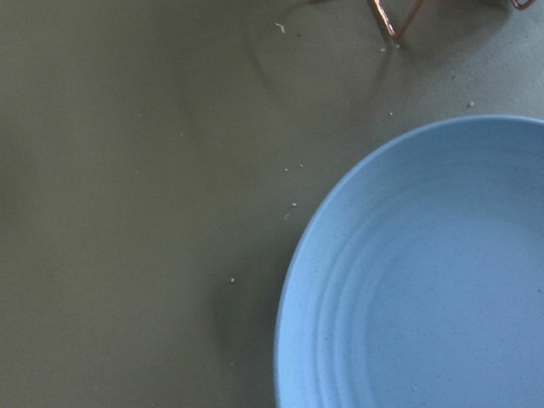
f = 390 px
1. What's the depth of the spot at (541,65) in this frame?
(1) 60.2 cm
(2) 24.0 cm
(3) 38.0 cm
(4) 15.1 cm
(2)
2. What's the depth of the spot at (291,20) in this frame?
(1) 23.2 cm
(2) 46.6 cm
(1)
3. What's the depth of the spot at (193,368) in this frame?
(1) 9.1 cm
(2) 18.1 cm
(2)
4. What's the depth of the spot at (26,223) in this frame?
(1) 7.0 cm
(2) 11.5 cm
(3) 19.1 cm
(3)
